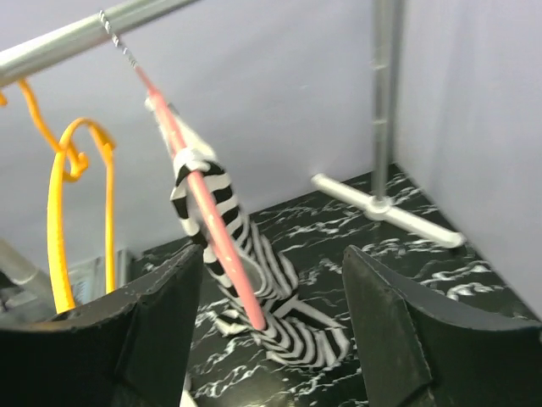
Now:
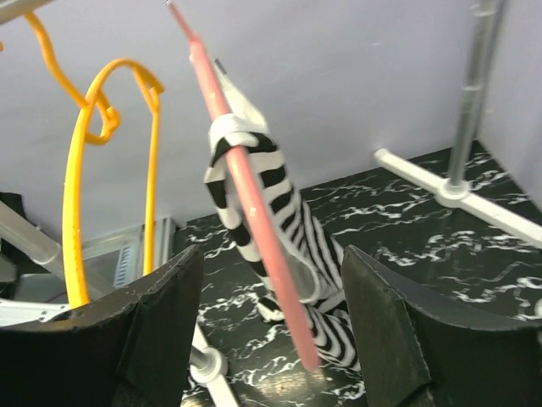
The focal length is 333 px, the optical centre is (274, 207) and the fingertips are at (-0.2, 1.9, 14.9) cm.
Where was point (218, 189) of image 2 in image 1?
[181, 206]
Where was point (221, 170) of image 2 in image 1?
[183, 188]
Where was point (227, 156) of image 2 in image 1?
[188, 178]
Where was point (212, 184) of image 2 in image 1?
[177, 201]
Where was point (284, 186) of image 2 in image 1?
[232, 202]
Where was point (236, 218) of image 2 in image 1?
[196, 227]
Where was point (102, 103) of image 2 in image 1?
[72, 151]
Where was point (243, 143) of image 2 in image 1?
[199, 168]
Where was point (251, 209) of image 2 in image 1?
[209, 217]
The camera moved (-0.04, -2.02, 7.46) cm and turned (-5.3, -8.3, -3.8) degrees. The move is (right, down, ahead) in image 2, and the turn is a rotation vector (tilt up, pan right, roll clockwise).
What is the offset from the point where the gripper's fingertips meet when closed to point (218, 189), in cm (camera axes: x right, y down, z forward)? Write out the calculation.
Match in image 1: (181, 206)
Lens distortion: small
With the camera's turn undone = (181, 206) rotated by (5.3, 8.3, 3.8) degrees = (232, 171)
Shift in y = 171 − 189 = -18 px
Pixels from centre = 171 − 207 = -36 px
Depth = (focal length × move down − pixels from centre × move ahead) ÷ shift = (333 × (-2.02) − (-36) × 7.46) ÷ (-18) = (-672.66 − (-268.56)) ÷ (-18) = -404.1 ÷ (-18) = 22.5 cm
Right of the camera = (x − centre x) × depth ÷ focal length = (218 − 274) × 22.5 ÷ 333 = -3.8 cm
Down from the camera = (y − centre y) × depth ÷ focal length = (189 − 207) × 22.5 ÷ 333 = -1.2 cm
Offset = (right, down, depth) − fingertips = (-3.8, -1.2, 22.5) − (-0.2, 1.9, 14.9) = (-3.6, -3.1, 7.6) cm
If I closed now, would that point be between the fingertips? no
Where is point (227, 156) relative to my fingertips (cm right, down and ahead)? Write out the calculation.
Match in image 1: (188, 178)
Lens distortion: small
With the camera's turn undone = (188, 178) rotated by (5.3, 8.3, 3.8) degrees = (240, 144)
Shift in x = 240 − 227 = 13 px
Pixels from centre = 240 − 274 = -34 px
Depth = (focal length × move right − pixels from centre × move ahead) ÷ shift = (333 × (-0.04) − (-34) × 7.46) ÷ 13 = (-13.32 − (-253.64)) ÷ 13 = 240.32 ÷ 13 = 18.5 cm
Right of the camera = (x − centre x) × depth ÷ focal length = (227 − 274) × 18.5 ÷ 333 = -2.6 cm
Down from the camera = (y − centre y) × depth ÷ focal length = (156 − 207) × 18.5 ÷ 333 = -2.8 cm
Offset = (right, down, depth) − fingertips = (-2.6, -2.8, 18.5) − (-0.2, 1.9, 14.9) = (-2.4, -4.7, 3.6) cm
If I closed now, would that point be between the fingertips? no
